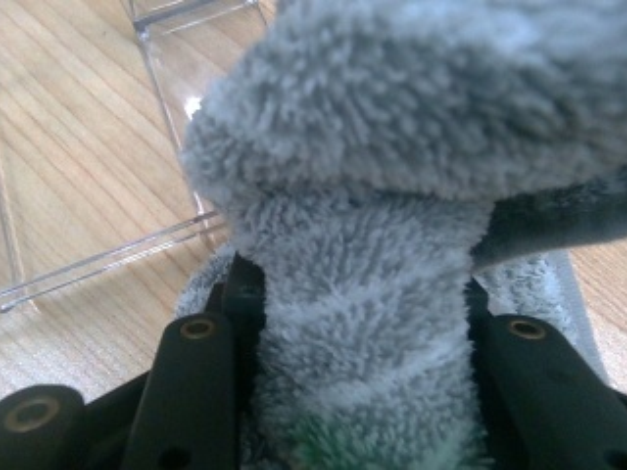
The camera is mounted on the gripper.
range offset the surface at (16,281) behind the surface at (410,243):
2.0 in.
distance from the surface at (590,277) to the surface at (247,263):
3.8 in.
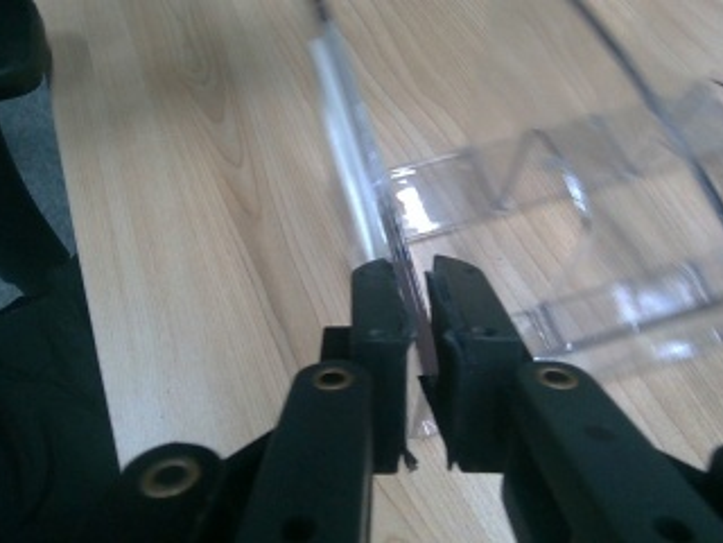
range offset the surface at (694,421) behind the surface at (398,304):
4.8 in.
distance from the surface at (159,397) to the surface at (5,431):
5.7 in.
